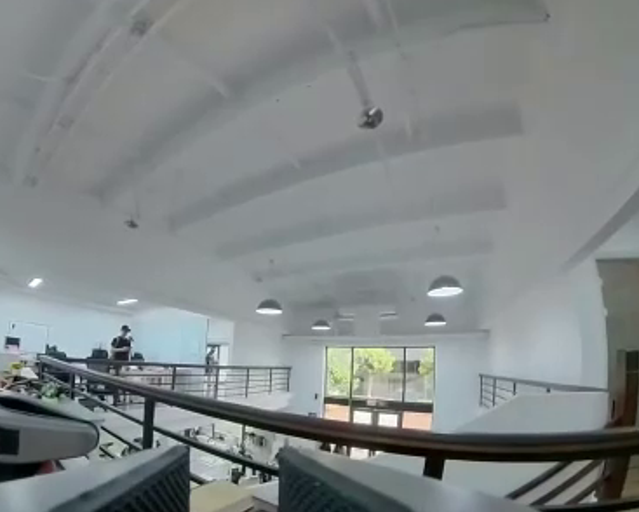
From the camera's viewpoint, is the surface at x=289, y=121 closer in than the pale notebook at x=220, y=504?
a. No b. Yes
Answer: a. No
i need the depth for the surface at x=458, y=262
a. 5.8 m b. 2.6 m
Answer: a. 5.8 m
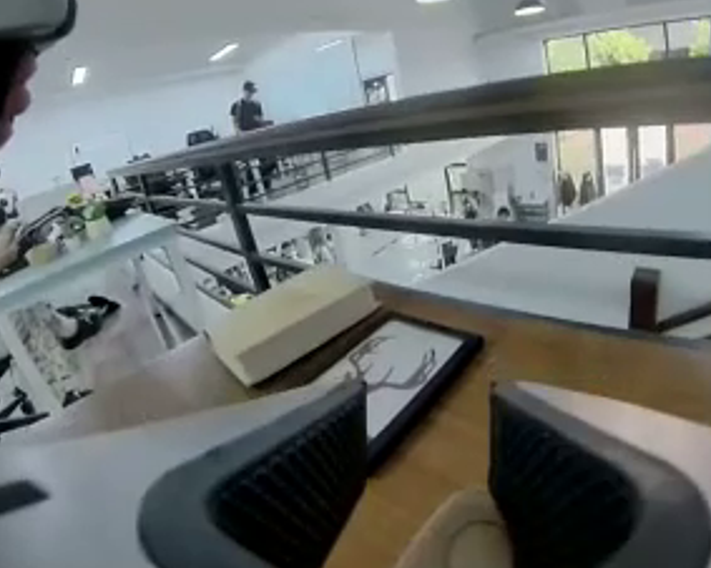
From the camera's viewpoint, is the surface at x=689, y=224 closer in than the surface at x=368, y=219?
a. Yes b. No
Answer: b. No
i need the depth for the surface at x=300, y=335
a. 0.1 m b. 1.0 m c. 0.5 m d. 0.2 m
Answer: c. 0.5 m
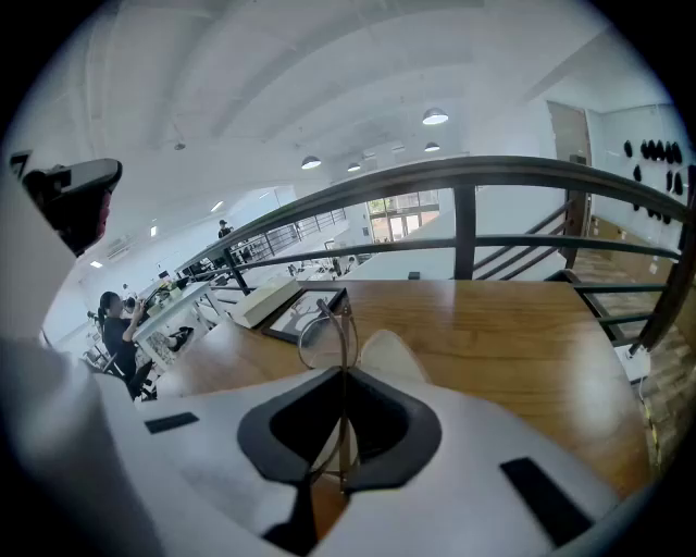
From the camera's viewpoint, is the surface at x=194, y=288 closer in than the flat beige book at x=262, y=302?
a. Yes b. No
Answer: b. No
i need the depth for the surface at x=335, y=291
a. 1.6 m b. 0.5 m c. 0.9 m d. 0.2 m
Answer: b. 0.5 m
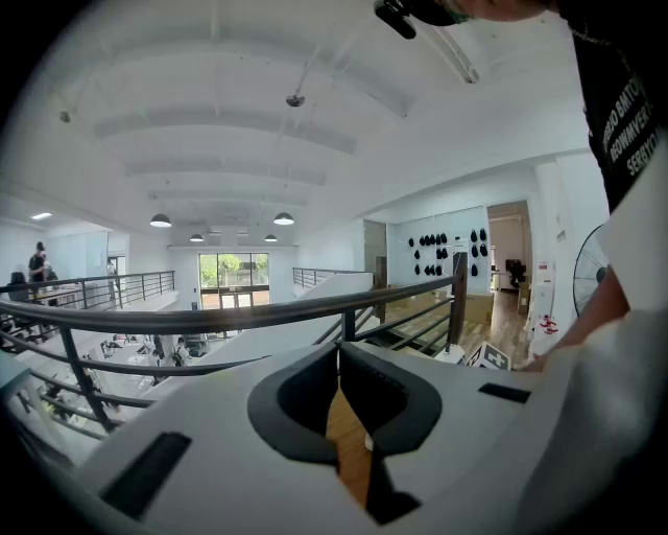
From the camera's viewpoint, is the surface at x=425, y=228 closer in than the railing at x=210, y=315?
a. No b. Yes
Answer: a. No
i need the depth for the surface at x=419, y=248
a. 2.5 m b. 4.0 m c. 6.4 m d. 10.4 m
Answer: b. 4.0 m
